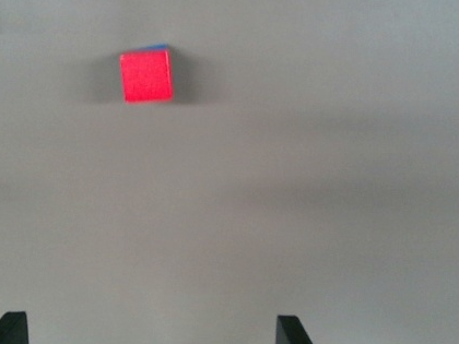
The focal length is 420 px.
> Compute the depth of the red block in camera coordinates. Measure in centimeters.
about 43.0 centimetres
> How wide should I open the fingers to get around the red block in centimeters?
about 5.1 centimetres
